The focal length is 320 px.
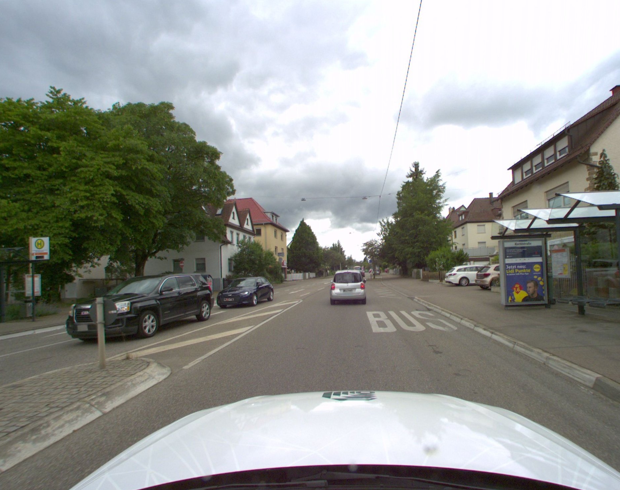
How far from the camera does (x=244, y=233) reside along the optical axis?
41.5 m

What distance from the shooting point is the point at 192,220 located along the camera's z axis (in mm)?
26899

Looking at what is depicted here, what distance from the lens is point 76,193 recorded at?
58.1ft

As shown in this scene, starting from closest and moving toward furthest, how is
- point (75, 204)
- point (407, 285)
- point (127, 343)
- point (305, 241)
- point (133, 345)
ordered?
point (133, 345)
point (127, 343)
point (75, 204)
point (407, 285)
point (305, 241)

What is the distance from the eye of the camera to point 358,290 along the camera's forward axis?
1366cm

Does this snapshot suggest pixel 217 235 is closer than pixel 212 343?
No

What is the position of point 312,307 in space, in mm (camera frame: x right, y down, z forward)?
(154, 2628, 13603)

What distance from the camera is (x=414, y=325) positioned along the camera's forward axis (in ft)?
27.4

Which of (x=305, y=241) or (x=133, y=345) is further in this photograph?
(x=305, y=241)

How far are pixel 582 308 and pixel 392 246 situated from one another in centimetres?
3587

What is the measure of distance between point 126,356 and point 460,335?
21.7 ft

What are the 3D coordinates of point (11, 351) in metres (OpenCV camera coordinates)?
(-7.27, 2.61, 8.60)

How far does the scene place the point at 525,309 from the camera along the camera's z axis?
29.5 feet

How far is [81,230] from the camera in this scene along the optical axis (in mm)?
19342

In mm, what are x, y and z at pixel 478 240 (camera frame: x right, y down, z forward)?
(26714, -766, 48573)

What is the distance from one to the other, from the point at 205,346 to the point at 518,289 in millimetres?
9004

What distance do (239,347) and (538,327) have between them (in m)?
6.38

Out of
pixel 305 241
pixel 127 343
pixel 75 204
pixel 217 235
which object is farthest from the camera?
pixel 305 241

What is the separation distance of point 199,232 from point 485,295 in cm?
2498

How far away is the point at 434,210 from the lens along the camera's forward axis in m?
40.8

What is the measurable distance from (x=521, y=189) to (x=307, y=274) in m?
46.8

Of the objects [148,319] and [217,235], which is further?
[217,235]

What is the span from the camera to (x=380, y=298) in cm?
1698
